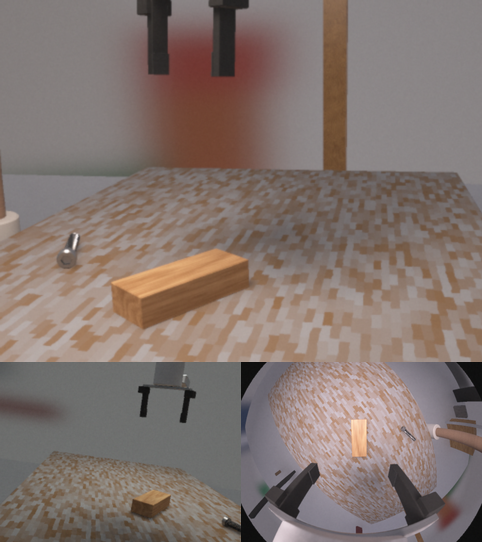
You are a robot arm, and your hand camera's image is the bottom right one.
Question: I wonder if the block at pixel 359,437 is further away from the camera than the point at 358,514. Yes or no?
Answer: No.

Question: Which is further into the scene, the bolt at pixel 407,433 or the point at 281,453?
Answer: Between the bolt at pixel 407,433 and the point at 281,453, the more distant from the lens is the point at 281,453.

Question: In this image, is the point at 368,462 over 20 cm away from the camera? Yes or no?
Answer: Yes.

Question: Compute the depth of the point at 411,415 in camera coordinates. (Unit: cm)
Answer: In this image, the depth of the point at 411,415 is roughly 30.2 cm.

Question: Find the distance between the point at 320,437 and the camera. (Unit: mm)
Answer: The point at 320,437 lies at roughly 324 mm from the camera.

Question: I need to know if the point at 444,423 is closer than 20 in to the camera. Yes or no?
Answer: No.

